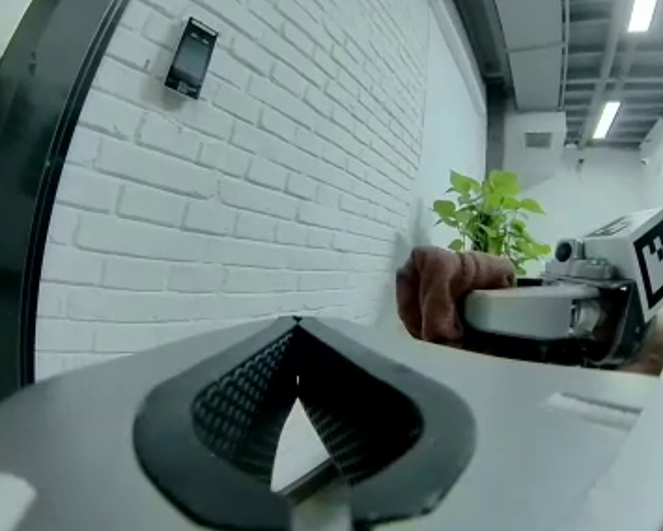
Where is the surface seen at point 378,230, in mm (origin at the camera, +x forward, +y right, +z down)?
(1144, 190, -136)

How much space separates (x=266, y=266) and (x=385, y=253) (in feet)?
2.195

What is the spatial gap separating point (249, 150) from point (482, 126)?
337.5cm

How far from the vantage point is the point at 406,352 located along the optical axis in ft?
0.307

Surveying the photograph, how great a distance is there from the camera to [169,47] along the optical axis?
358 mm

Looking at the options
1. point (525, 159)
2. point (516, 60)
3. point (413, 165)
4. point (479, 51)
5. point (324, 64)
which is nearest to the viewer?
point (324, 64)

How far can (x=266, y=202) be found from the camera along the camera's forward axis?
2.138ft

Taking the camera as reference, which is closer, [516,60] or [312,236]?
[312,236]

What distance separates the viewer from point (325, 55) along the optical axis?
0.681 metres

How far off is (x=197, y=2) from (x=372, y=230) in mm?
939

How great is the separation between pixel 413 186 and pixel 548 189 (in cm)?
322.2

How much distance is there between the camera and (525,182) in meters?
3.341

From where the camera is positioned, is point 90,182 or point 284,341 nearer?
point 284,341

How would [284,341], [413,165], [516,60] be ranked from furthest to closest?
[516,60] → [413,165] → [284,341]

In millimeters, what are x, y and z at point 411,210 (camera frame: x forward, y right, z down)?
(1400, 410, -266)

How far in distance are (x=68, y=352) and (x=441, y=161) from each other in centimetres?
195.3

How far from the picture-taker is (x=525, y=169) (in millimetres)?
3311

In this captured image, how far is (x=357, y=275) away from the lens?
3.564 feet

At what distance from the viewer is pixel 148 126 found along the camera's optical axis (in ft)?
1.268

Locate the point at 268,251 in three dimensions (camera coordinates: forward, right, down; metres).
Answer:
(0.697, -0.157, -0.032)

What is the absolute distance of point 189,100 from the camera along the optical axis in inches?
16.82

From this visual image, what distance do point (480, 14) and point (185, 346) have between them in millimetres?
3499

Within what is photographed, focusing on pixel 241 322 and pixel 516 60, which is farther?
pixel 516 60
